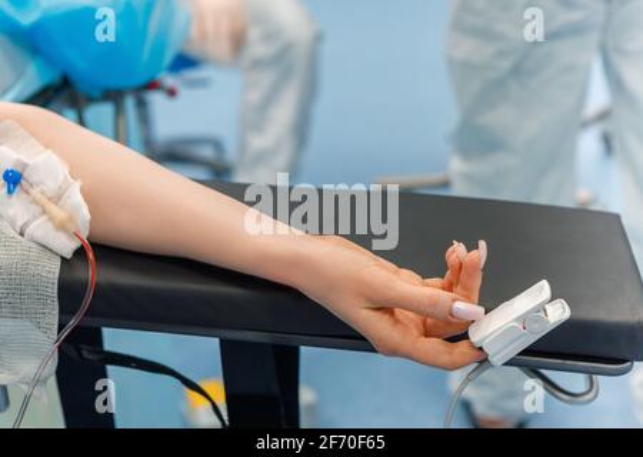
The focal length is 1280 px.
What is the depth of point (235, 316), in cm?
82.8
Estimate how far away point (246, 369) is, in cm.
89.8
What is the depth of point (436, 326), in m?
0.818
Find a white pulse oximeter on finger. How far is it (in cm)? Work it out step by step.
Location: (519, 323)
Edges: (476, 346), (563, 300)
Span in the image = sqrt((563 - 476)^2 + (346 - 300)^2) = 98 px
Actual span: about 6.0 cm
Distance = focal length * actual span / span in the image = 1280 * 6.0 / 98 = 78.4 cm
